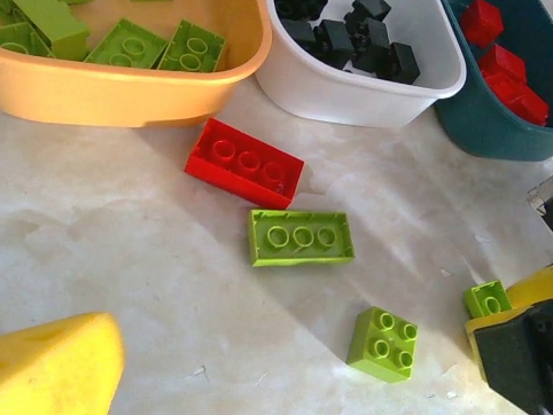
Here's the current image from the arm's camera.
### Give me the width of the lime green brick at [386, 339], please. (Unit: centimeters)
It measures about 4 cm.

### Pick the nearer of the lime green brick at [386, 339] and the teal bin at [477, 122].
The lime green brick.

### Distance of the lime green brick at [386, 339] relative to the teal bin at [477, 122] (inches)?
That's roughly 8 in.

